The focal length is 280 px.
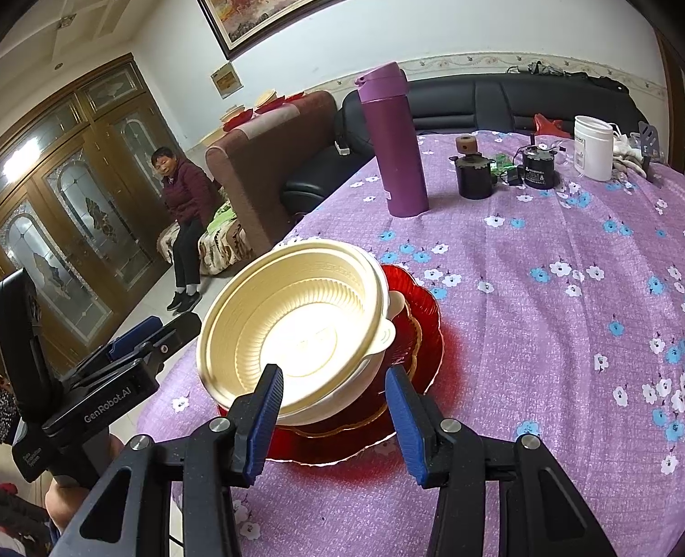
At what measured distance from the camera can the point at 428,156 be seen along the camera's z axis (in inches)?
21.48

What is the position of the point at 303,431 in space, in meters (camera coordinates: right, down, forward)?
(-0.027, 0.106, 0.173)

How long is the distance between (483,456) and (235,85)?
8.479 feet

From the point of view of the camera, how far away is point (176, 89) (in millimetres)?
1996

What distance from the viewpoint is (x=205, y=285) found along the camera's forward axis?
1.837 meters

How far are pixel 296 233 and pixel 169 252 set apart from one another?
222.4 cm

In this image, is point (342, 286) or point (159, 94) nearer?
point (342, 286)

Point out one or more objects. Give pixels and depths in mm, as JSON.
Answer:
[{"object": "cream bowls", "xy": [291, 325], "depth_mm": 220}, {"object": "red plates", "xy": [423, 321], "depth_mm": 214}]

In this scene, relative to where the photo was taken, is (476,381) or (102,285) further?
(102,285)

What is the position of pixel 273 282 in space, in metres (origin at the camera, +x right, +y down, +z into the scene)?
(-0.058, 0.003, 0.232)

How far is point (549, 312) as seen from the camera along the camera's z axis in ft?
0.696

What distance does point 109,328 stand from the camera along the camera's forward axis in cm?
198.8

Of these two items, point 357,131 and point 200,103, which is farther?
point 200,103

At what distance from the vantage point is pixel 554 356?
0.178m

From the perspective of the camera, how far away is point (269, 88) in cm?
172.9

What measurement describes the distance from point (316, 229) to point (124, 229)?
275.7 centimetres

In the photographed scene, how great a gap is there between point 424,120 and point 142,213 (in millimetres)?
2662

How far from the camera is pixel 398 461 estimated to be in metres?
0.165
